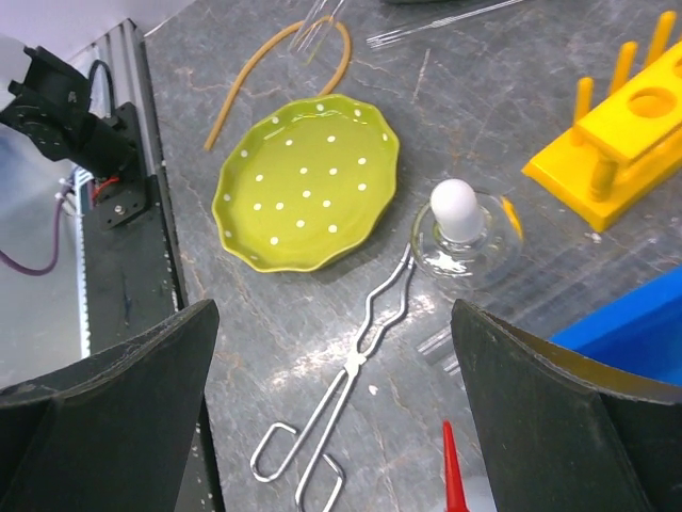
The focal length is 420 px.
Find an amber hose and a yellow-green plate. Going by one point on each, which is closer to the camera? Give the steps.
Amber hose: pixel (339, 26), depth ≈ 49.0 cm
Yellow-green plate: pixel (306, 186), depth ≈ 41.2 cm
Comparison: 41.2 < 49.0
Closer: yellow-green plate
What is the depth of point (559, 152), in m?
0.33
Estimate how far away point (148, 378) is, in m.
0.10
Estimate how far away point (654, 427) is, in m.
0.06
